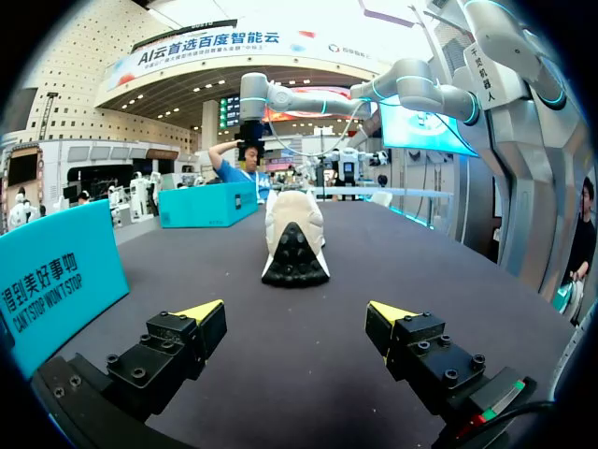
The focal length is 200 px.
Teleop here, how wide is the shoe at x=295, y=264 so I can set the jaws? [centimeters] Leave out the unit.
7.4
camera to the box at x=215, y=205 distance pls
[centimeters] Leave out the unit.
59.2
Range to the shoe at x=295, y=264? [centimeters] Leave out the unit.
24.7
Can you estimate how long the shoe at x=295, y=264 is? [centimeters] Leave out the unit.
12.3
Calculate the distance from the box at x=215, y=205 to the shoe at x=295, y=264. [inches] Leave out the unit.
17.6
